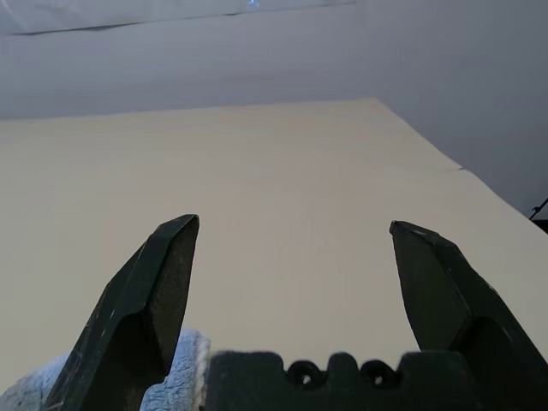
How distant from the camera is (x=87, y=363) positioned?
6.1cm

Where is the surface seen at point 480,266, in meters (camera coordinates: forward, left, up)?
(0.261, -0.166, -0.048)

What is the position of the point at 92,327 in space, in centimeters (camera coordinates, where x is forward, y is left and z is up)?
(6.7, 3.6, -2.5)

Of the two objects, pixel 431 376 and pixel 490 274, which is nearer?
pixel 431 376

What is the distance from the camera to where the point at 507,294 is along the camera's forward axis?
0.235 meters

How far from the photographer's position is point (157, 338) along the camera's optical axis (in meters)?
0.078

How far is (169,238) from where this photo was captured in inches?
3.66

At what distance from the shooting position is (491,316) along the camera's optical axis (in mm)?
72

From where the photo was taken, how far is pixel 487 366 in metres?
0.073

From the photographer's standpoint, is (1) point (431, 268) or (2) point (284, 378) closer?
(2) point (284, 378)

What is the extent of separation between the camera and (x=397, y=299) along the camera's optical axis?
24.3 centimetres

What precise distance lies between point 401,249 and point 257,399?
7.6cm

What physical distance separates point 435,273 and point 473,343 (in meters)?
0.019

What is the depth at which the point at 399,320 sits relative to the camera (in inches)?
8.91

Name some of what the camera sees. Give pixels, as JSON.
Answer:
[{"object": "rag", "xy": [184, 376]}]

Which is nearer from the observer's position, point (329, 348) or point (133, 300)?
point (133, 300)

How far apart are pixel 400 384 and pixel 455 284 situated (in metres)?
0.035

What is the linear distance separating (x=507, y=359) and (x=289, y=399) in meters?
0.047
